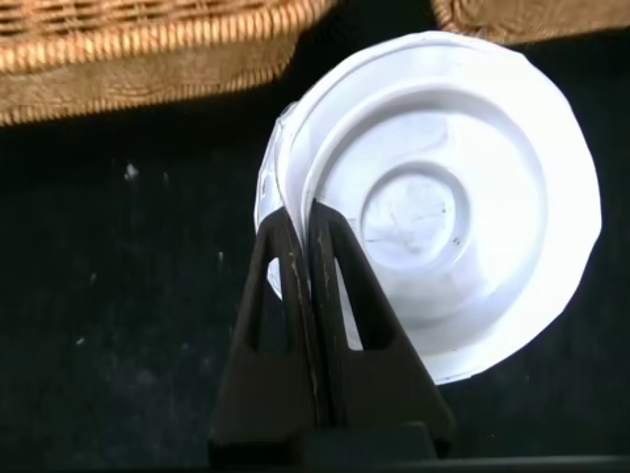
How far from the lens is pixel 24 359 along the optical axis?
0.175 meters

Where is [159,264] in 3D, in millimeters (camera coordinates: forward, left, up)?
(190, 72, -13)

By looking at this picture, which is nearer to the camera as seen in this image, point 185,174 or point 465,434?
point 185,174

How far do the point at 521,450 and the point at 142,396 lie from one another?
0.664ft

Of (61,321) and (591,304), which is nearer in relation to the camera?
(61,321)

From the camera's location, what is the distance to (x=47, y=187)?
17.6 centimetres

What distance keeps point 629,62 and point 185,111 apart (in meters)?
0.245

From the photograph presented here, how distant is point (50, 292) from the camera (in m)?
0.177

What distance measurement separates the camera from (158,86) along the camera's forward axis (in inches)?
6.80

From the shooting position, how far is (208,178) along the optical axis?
0.641ft

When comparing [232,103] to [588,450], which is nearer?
[232,103]

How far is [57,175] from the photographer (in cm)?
17.7

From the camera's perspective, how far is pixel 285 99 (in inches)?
8.04

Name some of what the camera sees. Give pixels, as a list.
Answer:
- white round lidded tub (457, 197)

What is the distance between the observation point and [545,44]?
0.794 feet

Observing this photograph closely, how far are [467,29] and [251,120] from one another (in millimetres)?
117

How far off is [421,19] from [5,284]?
0.770ft

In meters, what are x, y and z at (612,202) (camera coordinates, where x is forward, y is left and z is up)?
(0.254, -0.163, 0.019)
